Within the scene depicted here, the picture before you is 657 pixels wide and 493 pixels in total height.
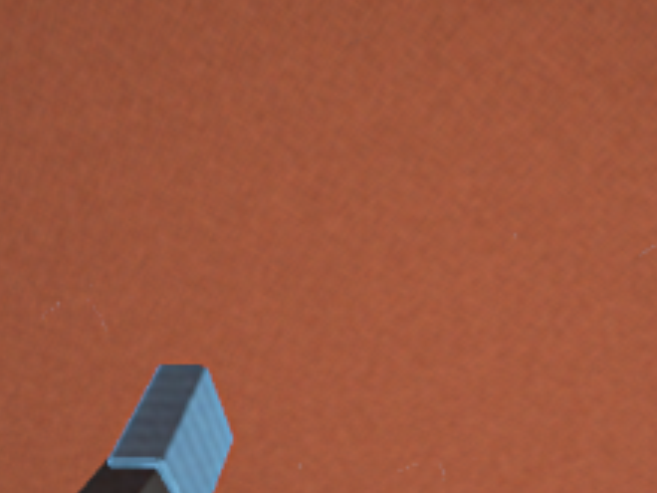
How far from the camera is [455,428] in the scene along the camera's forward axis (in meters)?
0.419

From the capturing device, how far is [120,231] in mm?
376

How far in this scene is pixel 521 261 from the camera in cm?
33.5

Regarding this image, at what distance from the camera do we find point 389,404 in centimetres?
41.7

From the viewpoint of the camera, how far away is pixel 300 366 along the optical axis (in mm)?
410

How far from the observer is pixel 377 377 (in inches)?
15.92

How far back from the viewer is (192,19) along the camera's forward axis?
303mm
